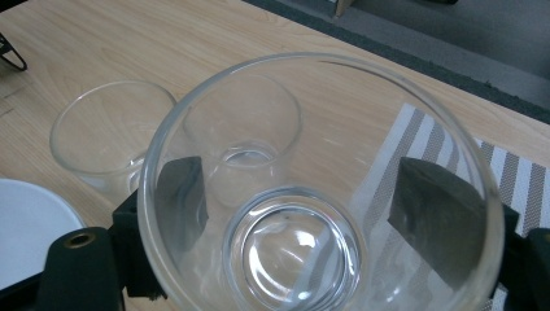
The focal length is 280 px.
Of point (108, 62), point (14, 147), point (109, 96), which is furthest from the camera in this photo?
point (108, 62)

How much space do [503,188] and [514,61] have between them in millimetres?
1439

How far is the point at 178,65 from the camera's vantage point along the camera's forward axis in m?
0.32

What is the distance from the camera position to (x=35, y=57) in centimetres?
31.9

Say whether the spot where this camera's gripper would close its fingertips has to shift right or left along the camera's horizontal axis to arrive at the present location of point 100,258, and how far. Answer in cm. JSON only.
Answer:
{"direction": "left", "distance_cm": 4.4}

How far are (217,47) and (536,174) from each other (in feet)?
1.16

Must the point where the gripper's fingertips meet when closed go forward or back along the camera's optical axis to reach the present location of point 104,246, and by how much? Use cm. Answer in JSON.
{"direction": "back", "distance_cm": 5.3}

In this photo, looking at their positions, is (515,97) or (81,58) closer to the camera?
(81,58)

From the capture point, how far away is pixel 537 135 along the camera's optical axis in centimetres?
28.2

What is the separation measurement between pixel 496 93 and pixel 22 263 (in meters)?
1.50

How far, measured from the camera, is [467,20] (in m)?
1.45

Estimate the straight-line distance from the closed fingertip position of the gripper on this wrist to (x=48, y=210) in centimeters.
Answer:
19.5

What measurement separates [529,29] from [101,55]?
192.1 cm

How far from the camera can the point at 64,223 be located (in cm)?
19.5

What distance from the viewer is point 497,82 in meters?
1.20

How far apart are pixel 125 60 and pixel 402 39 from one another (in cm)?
136.6

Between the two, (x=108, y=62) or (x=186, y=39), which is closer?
(x=108, y=62)

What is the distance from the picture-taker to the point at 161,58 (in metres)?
0.33

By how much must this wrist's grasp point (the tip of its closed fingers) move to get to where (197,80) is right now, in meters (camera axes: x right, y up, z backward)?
(-0.092, 0.088, -0.195)

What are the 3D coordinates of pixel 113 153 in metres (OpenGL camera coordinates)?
(-0.119, 0.001, -0.209)

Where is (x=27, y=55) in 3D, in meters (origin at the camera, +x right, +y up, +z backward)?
(-0.282, 0.115, -0.321)

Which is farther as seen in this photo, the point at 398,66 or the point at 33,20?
the point at 33,20

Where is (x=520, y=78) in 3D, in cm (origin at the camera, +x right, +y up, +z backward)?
(107.5, 33.5, -121.9)

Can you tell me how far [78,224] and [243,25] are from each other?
0.29 m

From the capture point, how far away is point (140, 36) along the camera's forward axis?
34.6 cm

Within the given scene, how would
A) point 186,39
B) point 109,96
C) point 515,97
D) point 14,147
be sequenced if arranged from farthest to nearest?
point 515,97, point 186,39, point 14,147, point 109,96

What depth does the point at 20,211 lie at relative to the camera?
0.673 feet
